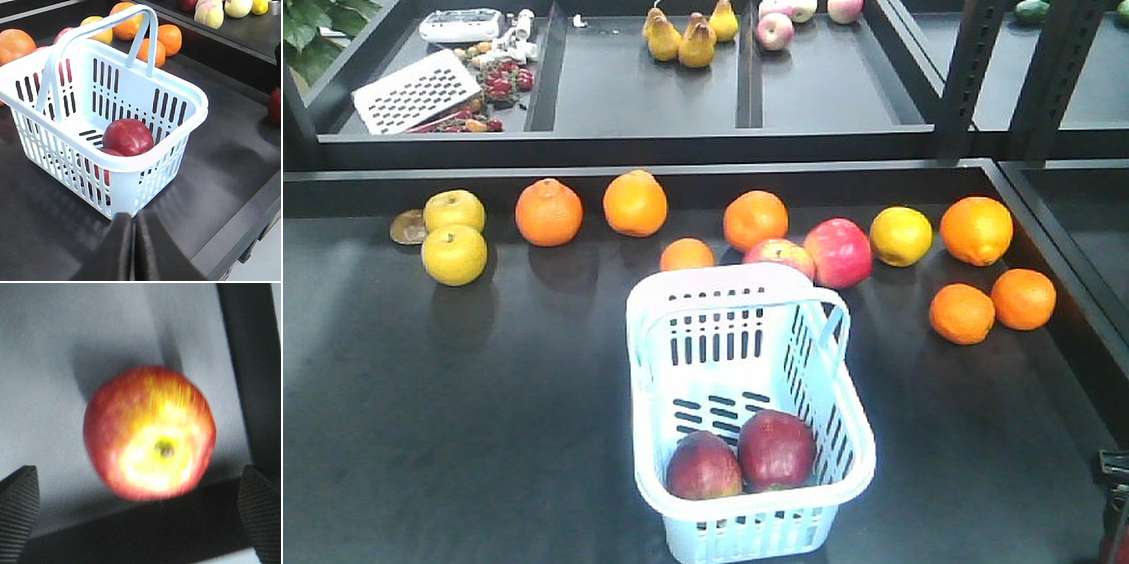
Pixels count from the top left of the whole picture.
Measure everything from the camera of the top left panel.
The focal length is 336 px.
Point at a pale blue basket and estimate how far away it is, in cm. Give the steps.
Pixel: (193, 96)
Opposite edges: (31, 160), (184, 80)
Span in pixels = sqrt((184 - 31)^2 + (160 - 80)^2) = 173 px
Physical span: about 26.3 cm
Distance = focal length * physical span / span in pixels = 336 * 26.3 / 173 = 51.1 cm
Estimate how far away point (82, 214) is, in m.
0.487
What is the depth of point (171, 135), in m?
0.399
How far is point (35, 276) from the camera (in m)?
0.416
